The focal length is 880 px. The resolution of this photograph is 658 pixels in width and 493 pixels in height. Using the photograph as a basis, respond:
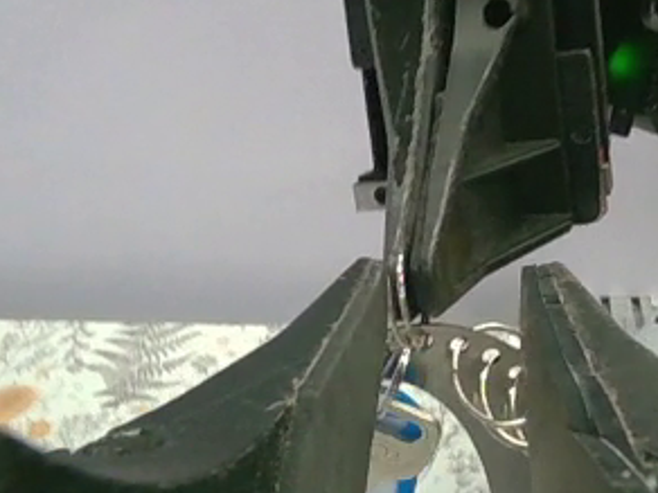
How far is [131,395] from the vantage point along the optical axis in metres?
0.818

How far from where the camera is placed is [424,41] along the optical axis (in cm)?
21.8

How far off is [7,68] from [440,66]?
28.56 inches

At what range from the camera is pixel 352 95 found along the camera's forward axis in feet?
2.618

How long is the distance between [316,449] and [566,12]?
0.627ft

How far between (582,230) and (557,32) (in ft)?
2.006

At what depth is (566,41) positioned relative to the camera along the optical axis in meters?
0.245

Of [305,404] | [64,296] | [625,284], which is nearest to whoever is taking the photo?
[305,404]

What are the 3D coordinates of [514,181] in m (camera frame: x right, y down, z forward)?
(0.051, -0.018, 0.238)

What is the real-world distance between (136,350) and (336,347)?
798 millimetres

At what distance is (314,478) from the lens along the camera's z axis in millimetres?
88

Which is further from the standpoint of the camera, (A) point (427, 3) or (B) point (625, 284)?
(B) point (625, 284)

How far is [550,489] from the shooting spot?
0.375 ft

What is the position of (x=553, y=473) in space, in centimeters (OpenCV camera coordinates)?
(2.9, 2.9, 11.2)

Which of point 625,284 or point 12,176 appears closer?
point 625,284

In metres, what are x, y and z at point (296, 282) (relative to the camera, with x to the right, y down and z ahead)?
(-0.030, 0.036, 0.914)

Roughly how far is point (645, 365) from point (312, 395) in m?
0.036

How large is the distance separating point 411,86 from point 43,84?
0.709m

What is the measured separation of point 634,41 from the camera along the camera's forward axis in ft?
1.084

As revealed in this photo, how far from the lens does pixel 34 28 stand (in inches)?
32.58

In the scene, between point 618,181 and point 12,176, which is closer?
point 618,181

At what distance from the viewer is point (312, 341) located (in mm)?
106

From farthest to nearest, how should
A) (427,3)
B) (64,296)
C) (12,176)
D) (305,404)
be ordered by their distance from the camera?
(64,296) → (12,176) → (427,3) → (305,404)
